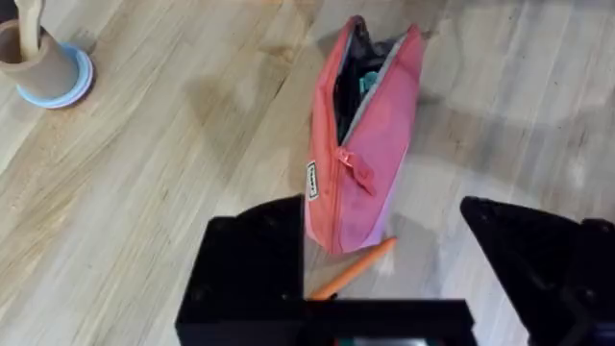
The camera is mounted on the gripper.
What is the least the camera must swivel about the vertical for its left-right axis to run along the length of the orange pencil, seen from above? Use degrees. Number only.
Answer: 36
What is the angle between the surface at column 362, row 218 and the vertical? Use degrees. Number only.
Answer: 37
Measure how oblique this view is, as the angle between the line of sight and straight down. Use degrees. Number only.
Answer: 15
